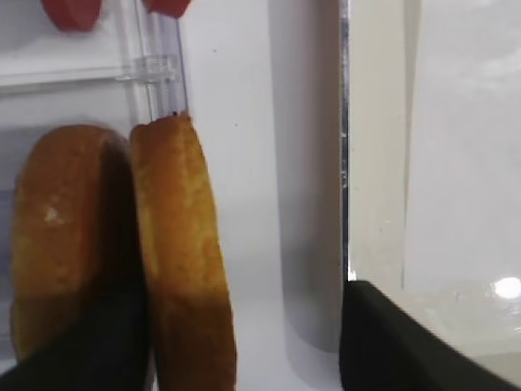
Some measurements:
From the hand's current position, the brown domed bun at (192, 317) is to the left.
